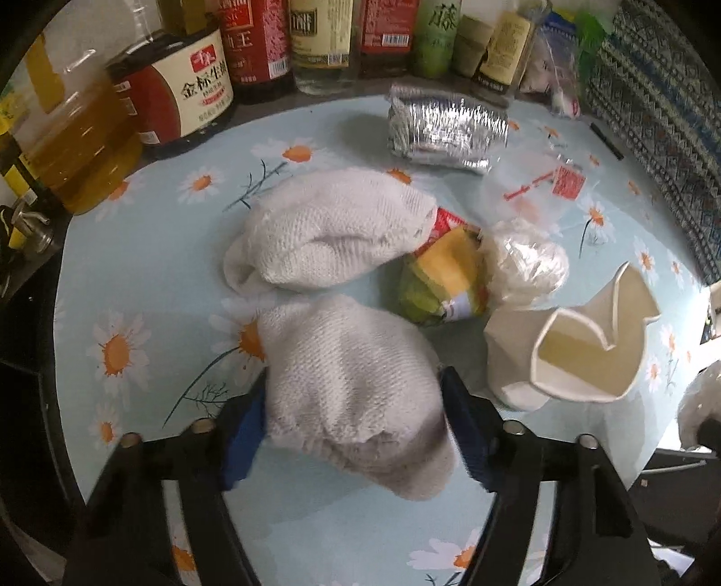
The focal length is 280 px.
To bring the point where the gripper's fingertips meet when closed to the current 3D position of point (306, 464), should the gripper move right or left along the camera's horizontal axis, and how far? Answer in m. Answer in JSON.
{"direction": "left", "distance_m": 0.026}

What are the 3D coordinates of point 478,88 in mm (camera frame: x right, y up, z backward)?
(129, 234, -219)

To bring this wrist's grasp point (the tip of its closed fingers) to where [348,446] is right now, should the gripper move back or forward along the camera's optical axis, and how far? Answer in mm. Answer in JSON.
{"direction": "back", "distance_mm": 45}

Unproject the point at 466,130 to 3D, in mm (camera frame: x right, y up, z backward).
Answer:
(66, 107, -142)

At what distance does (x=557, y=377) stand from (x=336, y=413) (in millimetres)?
68

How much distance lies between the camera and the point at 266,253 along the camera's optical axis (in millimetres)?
96

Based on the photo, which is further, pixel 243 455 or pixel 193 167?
pixel 193 167

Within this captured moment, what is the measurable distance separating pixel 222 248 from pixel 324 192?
84 mm

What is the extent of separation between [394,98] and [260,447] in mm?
205

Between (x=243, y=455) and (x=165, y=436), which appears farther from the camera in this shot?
(x=165, y=436)

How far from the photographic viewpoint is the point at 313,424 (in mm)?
82

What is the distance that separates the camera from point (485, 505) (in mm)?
110

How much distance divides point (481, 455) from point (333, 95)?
0.288 metres

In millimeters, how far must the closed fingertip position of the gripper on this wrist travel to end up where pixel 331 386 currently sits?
49

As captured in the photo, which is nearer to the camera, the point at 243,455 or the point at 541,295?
the point at 243,455

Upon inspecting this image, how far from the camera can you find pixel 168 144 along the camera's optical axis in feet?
0.532

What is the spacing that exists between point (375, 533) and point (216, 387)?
110 mm

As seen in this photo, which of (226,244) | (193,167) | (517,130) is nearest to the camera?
(226,244)

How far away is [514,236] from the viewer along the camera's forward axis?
0.111 m

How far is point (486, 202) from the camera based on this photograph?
6.62 inches

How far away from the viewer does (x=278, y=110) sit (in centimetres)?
20.0

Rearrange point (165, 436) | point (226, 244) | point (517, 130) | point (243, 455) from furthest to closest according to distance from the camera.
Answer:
point (517, 130), point (226, 244), point (165, 436), point (243, 455)

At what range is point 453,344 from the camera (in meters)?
0.140

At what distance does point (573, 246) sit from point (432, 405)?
7.29 inches

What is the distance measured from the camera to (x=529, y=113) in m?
0.244

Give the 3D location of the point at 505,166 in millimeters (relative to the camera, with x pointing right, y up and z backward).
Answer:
(89, 83, -140)

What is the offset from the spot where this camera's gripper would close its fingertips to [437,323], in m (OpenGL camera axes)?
(0.038, 0.024, -0.003)
